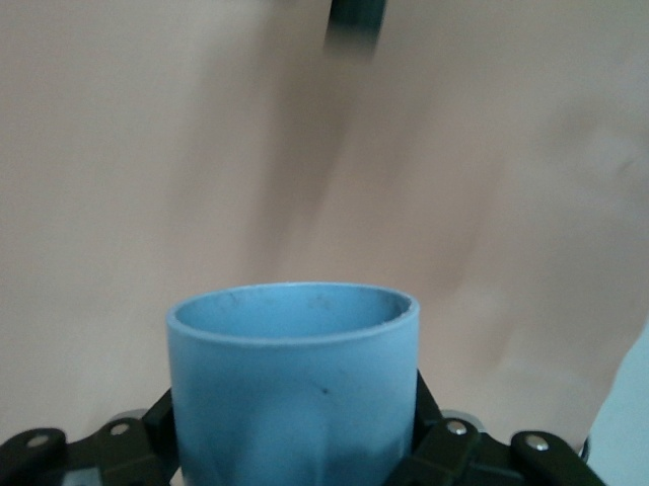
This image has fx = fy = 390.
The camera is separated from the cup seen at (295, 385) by 3.6 inches.
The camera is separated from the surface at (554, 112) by 19.7 inches.
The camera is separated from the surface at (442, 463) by 3.6 inches.
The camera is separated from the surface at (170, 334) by 4.1 inches.
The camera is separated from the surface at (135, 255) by 16.6 inches.
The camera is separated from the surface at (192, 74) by 15.7 inches.
